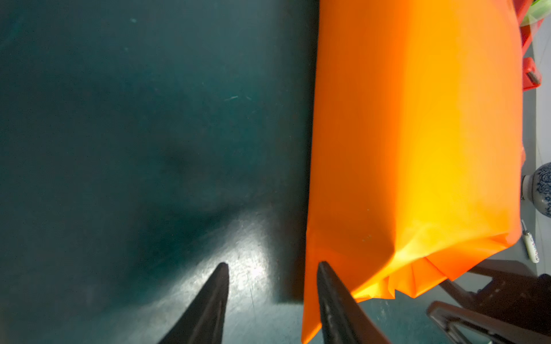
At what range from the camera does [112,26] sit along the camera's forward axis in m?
0.095

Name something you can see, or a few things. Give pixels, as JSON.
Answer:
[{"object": "small white stick", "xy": [530, 247]}]

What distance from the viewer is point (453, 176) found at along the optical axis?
8.2 cm

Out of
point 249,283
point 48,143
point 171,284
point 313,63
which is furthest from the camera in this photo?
point 313,63

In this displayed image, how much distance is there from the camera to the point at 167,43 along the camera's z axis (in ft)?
0.347

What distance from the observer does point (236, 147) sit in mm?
124

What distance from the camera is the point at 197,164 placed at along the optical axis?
0.114 meters

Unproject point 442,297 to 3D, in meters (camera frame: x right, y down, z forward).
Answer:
(0.217, 0.158, 0.246)

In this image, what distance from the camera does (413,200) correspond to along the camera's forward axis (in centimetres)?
7.9

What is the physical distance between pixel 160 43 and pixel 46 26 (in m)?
0.044

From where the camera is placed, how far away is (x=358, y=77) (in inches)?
3.90

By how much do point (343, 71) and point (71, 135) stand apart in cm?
14.1

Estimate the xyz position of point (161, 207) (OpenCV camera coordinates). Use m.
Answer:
(-0.061, 0.021, 0.106)

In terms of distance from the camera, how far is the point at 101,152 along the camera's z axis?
94mm

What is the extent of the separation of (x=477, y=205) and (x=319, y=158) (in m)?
0.077

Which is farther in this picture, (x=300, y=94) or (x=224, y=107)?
(x=300, y=94)

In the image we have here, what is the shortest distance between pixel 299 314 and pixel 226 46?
18.6 cm

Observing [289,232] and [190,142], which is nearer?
[190,142]
